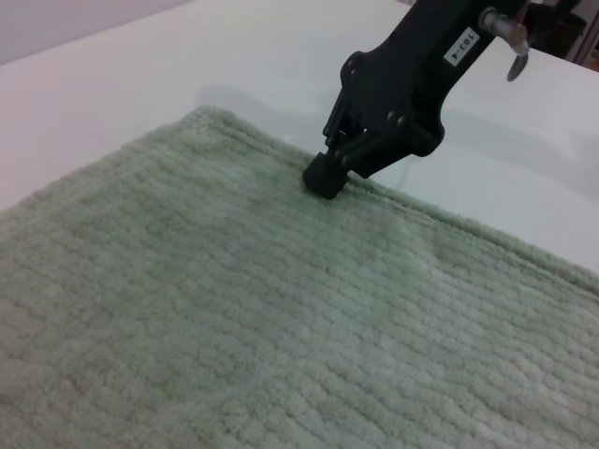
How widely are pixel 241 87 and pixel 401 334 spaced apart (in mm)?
250

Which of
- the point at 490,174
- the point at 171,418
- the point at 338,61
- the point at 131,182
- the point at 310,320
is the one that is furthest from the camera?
the point at 338,61

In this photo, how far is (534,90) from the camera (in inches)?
21.80

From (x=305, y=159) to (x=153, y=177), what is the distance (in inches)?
3.87

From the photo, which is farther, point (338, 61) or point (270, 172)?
point (338, 61)

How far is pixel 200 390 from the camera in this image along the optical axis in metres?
0.218

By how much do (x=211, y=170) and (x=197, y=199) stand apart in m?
0.031

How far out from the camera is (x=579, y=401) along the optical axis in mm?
252

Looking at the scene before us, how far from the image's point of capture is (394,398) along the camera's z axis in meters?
0.233

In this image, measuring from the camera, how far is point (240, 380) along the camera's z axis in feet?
0.740

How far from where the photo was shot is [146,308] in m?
0.244

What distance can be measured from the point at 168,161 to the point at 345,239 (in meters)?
0.114

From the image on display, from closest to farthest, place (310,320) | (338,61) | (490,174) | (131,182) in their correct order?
(310,320), (131,182), (490,174), (338,61)

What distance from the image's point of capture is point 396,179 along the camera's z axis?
14.75 inches

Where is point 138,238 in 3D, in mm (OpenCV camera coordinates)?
(-75, 6, 276)

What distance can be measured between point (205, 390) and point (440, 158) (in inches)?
10.26

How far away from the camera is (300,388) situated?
228mm

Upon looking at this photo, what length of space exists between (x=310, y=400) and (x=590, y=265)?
208 mm

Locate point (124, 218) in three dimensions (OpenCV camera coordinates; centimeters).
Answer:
(-8.4, -0.4, 28.6)

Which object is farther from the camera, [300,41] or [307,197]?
[300,41]

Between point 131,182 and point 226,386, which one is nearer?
point 226,386

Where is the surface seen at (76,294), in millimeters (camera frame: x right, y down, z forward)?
(-92, 28, 243)

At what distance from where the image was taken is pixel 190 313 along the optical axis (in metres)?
0.246
